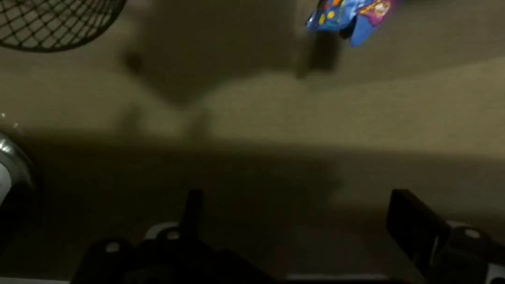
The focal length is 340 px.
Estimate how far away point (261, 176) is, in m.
0.455
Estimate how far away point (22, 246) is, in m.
0.516
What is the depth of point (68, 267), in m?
0.516
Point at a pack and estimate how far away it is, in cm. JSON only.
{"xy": [351, 18], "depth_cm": 27.3}
